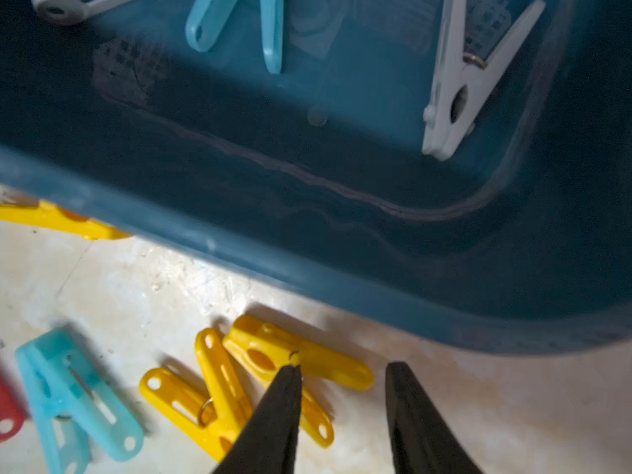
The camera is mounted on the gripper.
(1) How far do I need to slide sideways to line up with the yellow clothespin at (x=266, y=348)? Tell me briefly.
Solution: Should be 0.03 m to the left.
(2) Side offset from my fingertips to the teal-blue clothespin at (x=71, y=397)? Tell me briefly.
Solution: 0.10 m to the left.
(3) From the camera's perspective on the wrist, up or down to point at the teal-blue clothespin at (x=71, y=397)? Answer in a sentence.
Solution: The answer is down.
